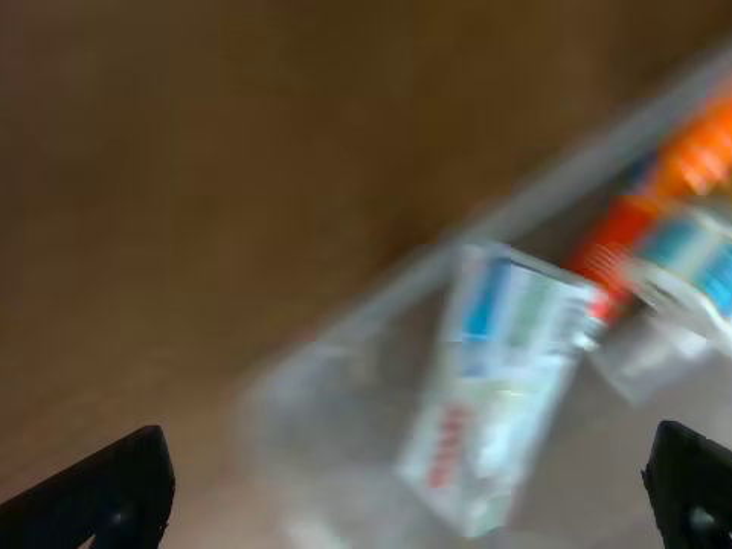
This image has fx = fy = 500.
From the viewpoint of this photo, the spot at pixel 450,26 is 232 mm away.
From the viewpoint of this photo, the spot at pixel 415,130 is 240 mm away.
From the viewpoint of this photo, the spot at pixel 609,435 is 240 mm away.
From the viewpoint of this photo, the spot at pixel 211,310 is 266 mm away.
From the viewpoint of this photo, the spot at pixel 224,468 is 274 mm away.
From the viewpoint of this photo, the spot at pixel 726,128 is 189 mm away.
